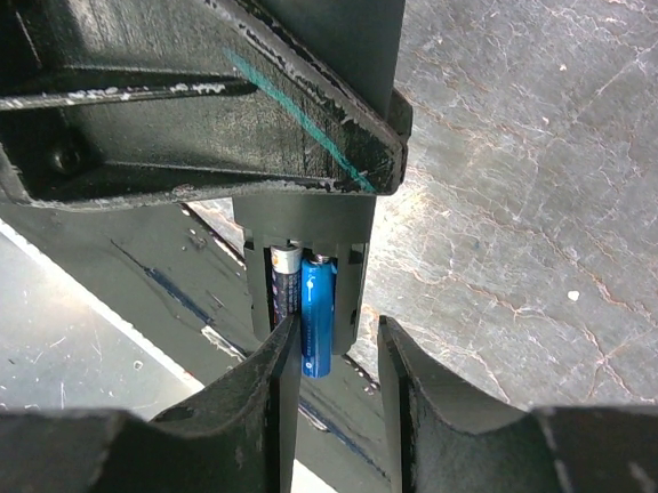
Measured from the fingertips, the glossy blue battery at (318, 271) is 2.6 cm away.
